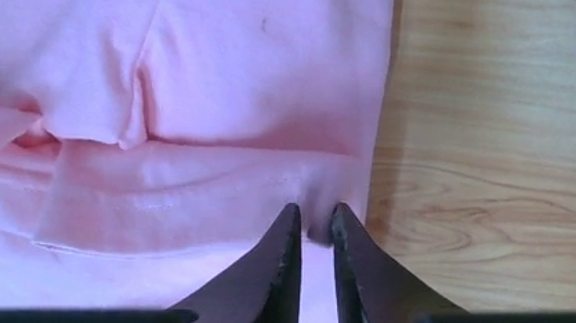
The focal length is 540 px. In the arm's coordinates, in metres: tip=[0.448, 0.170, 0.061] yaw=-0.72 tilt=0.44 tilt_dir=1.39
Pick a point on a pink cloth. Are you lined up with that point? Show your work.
Pink cloth: at (138, 4)
Going straight down, the gripper lands at: (332, 179)
Gap right in the image ≈ -0.062 m
Gap up in the image ≈ 0.048 m
Image right, in the arm's axes = (cos(yaw), sin(yaw)) = (cos(-0.72), sin(-0.72)) = (0.752, -0.659)
Image up, in the arm's axes = (-sin(yaw), cos(yaw)) = (0.659, 0.752)
Move = gap right × image right + gap up × image up = -0.062 × (0.752, -0.659) + 0.048 × (0.659, 0.752) = (-0.015, 0.077) m
New position = tip + move = (0.448, 0.170) + (-0.015, 0.077) = (0.433, 0.247) m
Distance to move = √((-0.015)² + 0.077²) = 0.078 m
Lined up (within 0.02 m)? 0.078 ≥ 0.02, so no
